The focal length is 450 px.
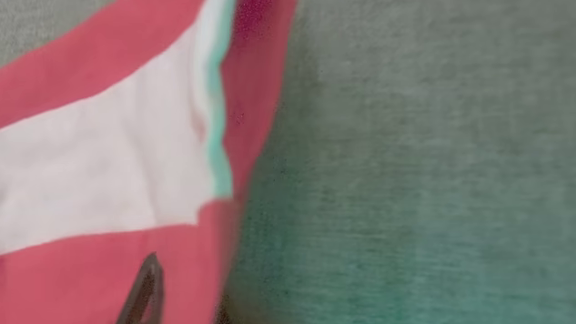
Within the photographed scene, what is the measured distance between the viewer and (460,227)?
103 millimetres

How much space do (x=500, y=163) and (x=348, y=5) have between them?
0.172ft

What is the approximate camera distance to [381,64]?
4.64 inches

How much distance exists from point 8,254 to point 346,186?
0.092 m

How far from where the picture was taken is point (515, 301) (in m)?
0.097

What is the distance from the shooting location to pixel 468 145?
0.355ft

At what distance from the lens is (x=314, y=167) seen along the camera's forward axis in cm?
11.2

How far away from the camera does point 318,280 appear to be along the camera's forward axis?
10.4 cm

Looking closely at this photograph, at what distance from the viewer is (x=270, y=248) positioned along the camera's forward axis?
0.108 metres

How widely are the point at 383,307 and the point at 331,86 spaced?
0.053m

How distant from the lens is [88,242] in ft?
0.355

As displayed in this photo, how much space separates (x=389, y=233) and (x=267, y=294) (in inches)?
1.17

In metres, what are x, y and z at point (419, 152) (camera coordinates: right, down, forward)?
(0.028, -0.002, 0.109)

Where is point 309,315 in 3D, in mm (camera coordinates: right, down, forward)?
(5, 34, 101)

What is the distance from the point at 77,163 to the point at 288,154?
0.188 feet

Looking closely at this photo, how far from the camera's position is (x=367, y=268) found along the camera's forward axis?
103mm

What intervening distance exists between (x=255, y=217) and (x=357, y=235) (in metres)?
0.023

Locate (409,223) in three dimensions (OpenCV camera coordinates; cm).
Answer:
(2.5, 1.4, 10.5)
